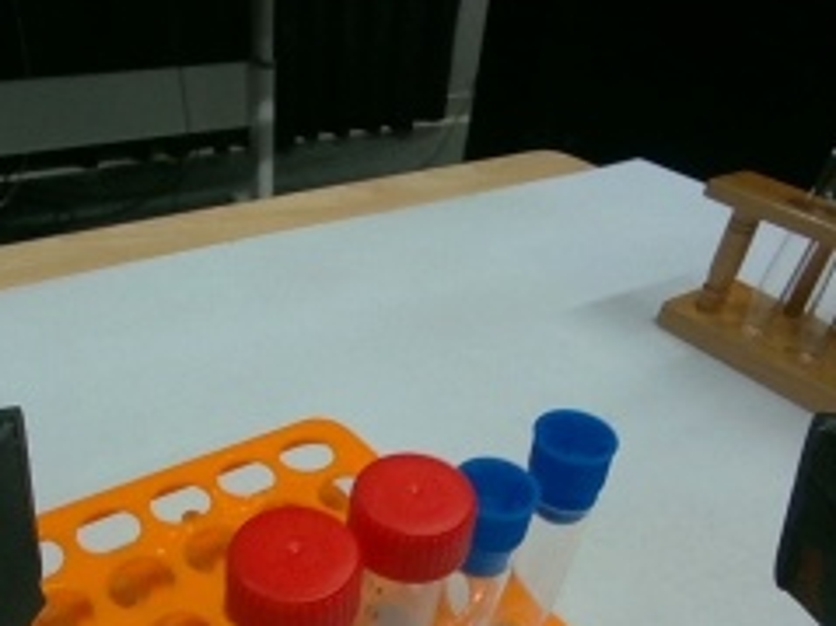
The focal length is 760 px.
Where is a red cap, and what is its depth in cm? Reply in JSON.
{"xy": [292, 596], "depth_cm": 10.8}
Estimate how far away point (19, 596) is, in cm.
8.5
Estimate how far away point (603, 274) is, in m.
0.481
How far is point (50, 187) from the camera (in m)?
2.088
